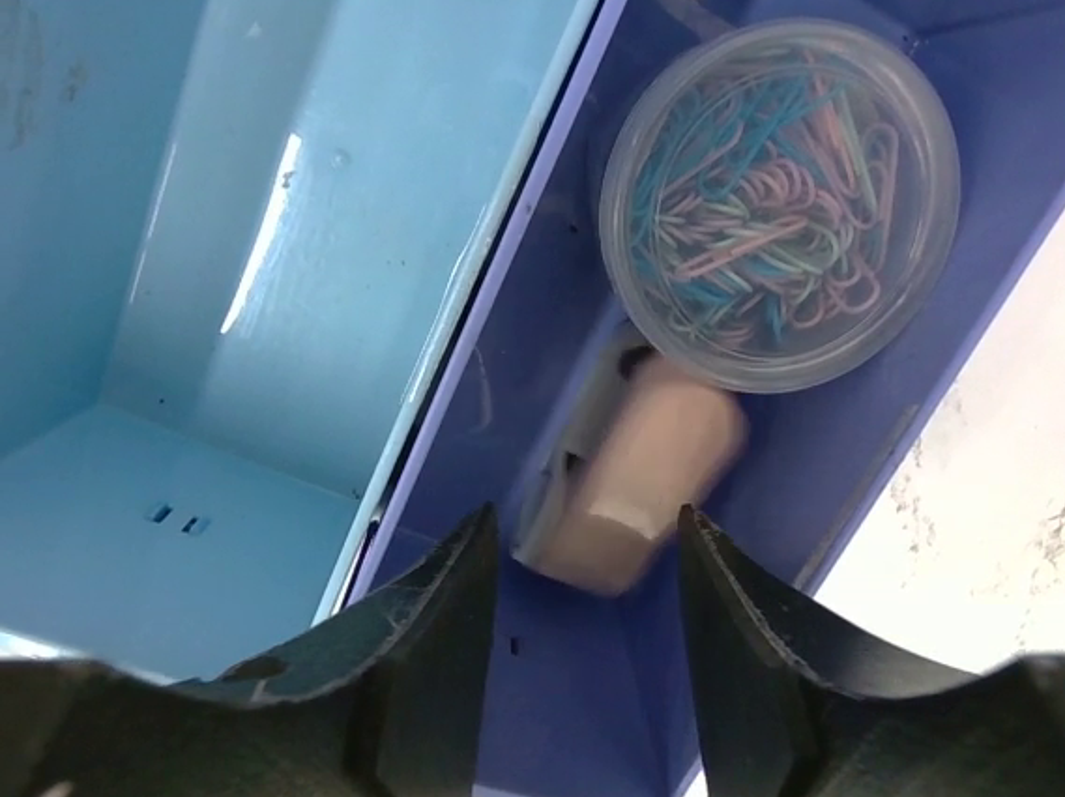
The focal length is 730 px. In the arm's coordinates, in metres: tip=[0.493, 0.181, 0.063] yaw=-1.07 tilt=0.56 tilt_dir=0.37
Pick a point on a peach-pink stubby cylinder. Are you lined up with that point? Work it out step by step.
Peach-pink stubby cylinder: pixel (648, 466)
Where the gripper would land: (583, 509)
Error right in the image ≈ 0.012 m
Error up in the image ≈ 0.012 m
Image right, in the arm's axes = (cos(yaw), sin(yaw)) = (cos(-1.07), sin(-1.07)) = (0.480, -0.877)
Image up, in the arm's axes = (-sin(yaw), cos(yaw)) = (0.877, 0.480)
Move = error right × image right + error up × image up = 0.012 × (0.480, -0.877) + 0.012 × (0.877, 0.480) = (0.016, -0.005) m
New position = tip + move = (0.493, 0.181) + (0.016, -0.005) = (0.509, 0.176) m
Distance to move = √(0.016² + (-0.005)²) = 0.017 m
Lined up (within 0.02 m)? 0.017 < 0.02, so yes
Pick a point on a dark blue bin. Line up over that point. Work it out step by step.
Dark blue bin: pixel (1022, 257)
Where the gripper would land: (583, 509)
Error right in the image ≈ 0.065 m
Error up in the image ≈ 0.056 m
Image right, in the arm's axes = (cos(yaw), sin(yaw)) = (cos(-1.07), sin(-1.07)) = (0.480, -0.877)
Image up, in the arm's axes = (-sin(yaw), cos(yaw)) = (0.877, 0.480)
Move = error right × image right + error up × image up = 0.065 × (0.480, -0.877) + 0.056 × (0.877, 0.480) = (0.080, -0.030) m
New position = tip + move = (0.493, 0.181) + (0.080, -0.030) = (0.573, 0.151) m
Distance to move = √(0.080² + (-0.030)²) = 0.085 m
Lined up before moving (within 0.02 m)? 0.085 ≥ 0.02, so no
